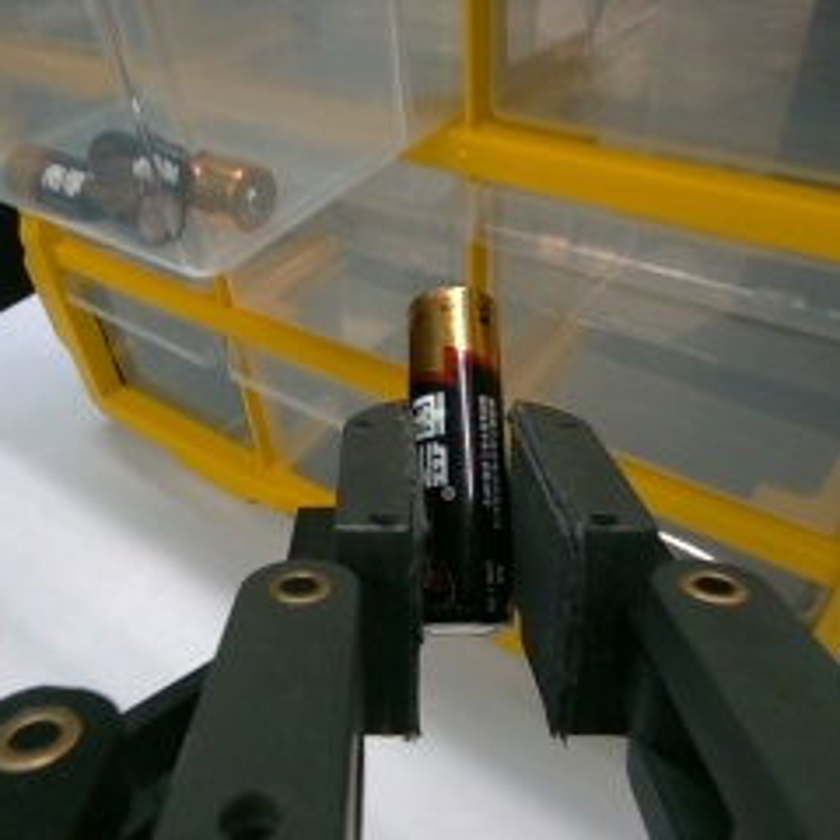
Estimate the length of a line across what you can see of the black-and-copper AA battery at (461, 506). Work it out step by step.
Real size ≈ 4.2 cm
Edges: (450, 288), (468, 627)
Size in pixels = √((468 - 450)² + (627 - 288)²) = 339 px
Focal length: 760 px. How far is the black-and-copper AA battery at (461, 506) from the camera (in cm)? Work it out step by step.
Distance from the camera = focal length × real size / size in pixels = 760 × 4.2 / 339 = 9.4 cm
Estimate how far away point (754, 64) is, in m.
0.153
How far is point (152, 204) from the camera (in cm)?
15.0
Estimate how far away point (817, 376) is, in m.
0.182
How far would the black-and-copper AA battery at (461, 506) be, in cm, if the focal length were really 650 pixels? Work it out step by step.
Distance from the camera = focal length × real size / size in pixels = 650 × 4.2 / 339 = 8.1 cm
